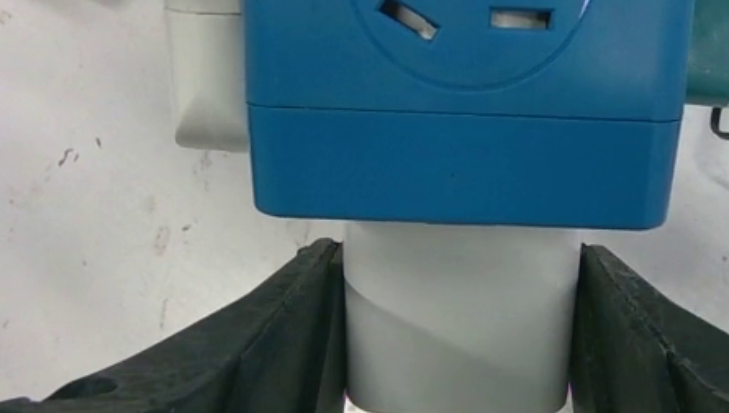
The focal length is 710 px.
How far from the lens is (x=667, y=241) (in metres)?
0.25

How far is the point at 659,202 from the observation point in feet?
0.30

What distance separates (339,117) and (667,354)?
0.05 m

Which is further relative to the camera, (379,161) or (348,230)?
(348,230)

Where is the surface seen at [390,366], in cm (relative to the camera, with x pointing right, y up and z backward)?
(0.5, -2.7, -12.4)

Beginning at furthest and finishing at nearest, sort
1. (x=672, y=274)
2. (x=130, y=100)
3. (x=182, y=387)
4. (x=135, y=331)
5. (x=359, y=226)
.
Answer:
(x=130, y=100)
(x=135, y=331)
(x=672, y=274)
(x=359, y=226)
(x=182, y=387)

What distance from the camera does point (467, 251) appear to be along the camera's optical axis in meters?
0.12

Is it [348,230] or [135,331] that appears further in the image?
[135,331]

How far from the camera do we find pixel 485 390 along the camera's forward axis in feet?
0.40

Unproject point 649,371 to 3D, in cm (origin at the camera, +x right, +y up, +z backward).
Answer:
(3.3, -1.9, -7.8)

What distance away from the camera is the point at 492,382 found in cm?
12.2

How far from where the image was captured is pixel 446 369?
0.402ft

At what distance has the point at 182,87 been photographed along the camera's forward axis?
0.12 meters

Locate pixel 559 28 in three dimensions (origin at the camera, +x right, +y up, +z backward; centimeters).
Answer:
(2.4, 2.2, -8.5)

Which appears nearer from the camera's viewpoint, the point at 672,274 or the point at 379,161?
the point at 379,161

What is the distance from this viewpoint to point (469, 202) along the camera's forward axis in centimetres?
9.4

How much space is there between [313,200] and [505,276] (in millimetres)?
37

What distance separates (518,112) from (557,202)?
1.3 centimetres

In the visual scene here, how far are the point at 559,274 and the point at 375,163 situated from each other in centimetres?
4.1

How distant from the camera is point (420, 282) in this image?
4.66 inches

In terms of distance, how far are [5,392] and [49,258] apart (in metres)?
0.06

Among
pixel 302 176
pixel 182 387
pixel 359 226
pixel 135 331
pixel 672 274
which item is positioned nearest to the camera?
pixel 182 387
